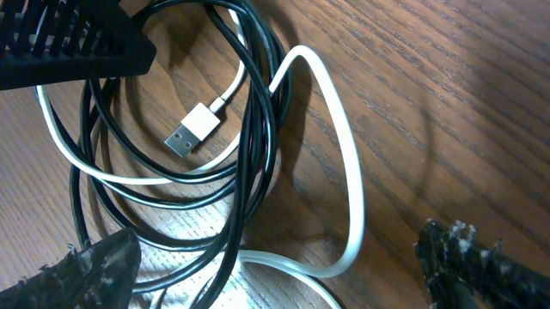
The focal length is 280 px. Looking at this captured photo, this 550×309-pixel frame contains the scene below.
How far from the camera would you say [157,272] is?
0.446 feet

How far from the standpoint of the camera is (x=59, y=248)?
5.98 inches

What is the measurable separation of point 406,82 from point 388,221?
60 millimetres

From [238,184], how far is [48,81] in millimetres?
79

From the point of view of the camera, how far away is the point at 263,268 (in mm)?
124

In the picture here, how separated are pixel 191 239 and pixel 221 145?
48 millimetres

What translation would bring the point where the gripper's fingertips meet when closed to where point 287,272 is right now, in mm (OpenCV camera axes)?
(7, 16, 24)

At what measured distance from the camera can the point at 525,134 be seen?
107 millimetres

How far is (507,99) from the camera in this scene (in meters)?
0.111

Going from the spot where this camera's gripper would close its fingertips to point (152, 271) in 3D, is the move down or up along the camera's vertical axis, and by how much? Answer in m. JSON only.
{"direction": "down", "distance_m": 0.024}

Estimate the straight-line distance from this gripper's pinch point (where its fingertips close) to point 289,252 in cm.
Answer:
3.0

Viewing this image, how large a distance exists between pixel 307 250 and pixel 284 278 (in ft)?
0.052

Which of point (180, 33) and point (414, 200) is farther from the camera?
point (180, 33)

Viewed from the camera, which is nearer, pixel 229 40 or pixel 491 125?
pixel 491 125

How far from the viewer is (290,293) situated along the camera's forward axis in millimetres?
120

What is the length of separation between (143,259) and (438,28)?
176 mm

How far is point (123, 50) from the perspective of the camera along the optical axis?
119 mm

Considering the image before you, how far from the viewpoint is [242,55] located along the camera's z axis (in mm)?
126

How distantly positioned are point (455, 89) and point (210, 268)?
0.437 feet

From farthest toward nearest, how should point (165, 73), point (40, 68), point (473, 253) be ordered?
1. point (165, 73)
2. point (40, 68)
3. point (473, 253)

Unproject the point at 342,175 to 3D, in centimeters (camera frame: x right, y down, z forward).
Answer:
(3.1, 1.0, 12.2)

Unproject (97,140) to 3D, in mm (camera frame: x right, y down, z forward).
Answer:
(-99, -7, 156)

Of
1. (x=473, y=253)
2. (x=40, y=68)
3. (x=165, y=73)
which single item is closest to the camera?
(x=473, y=253)

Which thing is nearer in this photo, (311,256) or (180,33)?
(311,256)

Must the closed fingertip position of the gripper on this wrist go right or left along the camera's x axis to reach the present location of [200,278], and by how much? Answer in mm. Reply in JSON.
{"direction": "left", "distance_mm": 34}

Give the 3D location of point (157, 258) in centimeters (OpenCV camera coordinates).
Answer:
(-5.7, 5.2, 13.7)

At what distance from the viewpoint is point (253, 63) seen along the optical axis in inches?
4.83
